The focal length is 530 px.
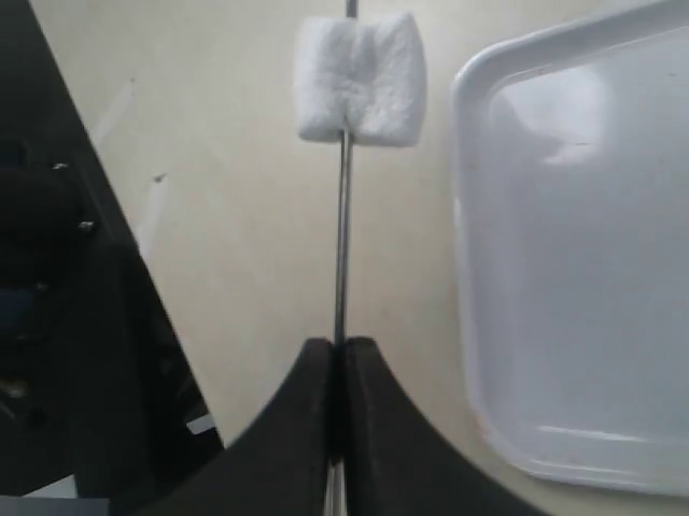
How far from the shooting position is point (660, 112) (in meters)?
0.221

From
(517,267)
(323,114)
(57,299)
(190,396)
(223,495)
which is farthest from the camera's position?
(190,396)

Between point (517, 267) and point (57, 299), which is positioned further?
point (57, 299)

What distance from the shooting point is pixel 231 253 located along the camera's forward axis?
1.156 ft

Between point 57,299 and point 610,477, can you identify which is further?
point 57,299

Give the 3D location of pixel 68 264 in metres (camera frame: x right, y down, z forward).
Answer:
(-0.223, 0.024, 0.435)

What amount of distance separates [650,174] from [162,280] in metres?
0.315

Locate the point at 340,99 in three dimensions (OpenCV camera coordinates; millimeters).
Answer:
(0, -27, 104)

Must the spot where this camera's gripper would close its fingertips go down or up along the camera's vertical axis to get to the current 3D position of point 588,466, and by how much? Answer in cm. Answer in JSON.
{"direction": "down", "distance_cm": 5.7}

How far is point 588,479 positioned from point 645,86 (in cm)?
16.1

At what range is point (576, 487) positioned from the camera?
8.38 inches

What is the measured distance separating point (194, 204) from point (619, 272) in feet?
0.914

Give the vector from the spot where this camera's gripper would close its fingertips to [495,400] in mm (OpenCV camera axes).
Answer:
(67, 40, 112)

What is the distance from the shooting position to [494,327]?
0.790ft

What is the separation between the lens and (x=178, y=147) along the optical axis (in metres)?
0.408

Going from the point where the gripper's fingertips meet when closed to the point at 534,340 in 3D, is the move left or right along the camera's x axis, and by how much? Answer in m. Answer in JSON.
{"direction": "right", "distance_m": 0.084}

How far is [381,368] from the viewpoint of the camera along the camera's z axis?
3.98 inches

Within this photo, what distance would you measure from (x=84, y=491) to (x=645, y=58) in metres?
0.541

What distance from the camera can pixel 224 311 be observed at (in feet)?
1.136

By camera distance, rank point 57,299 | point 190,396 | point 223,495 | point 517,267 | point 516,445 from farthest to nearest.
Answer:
point 190,396
point 57,299
point 517,267
point 516,445
point 223,495

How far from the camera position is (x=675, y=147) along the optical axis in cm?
21.4

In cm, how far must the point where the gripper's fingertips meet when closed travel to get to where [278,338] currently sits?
20.2

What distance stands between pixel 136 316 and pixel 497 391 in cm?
29.5

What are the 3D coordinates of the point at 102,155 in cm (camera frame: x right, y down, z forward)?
(-21.0, -7.0, 46.8)

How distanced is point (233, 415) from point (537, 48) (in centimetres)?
26.4

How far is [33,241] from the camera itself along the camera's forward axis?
0.404m
